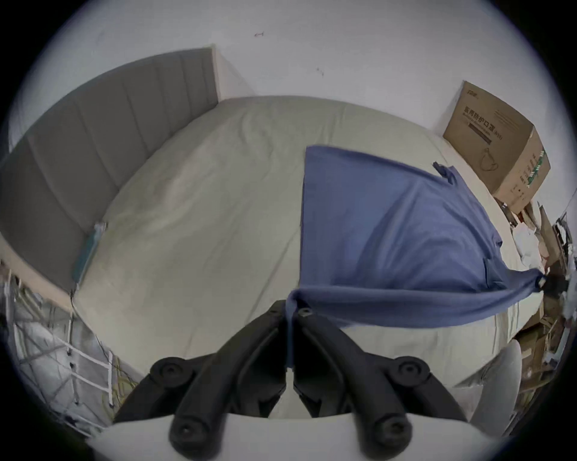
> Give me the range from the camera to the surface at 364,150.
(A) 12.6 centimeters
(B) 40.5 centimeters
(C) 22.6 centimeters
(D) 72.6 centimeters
B
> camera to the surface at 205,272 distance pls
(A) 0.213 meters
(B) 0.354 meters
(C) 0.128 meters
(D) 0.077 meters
A
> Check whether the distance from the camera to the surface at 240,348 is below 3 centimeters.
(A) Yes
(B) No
B
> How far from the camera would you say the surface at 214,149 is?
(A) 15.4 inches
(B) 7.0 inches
A
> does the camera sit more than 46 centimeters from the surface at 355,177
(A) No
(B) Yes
A
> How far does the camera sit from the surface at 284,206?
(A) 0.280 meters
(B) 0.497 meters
A
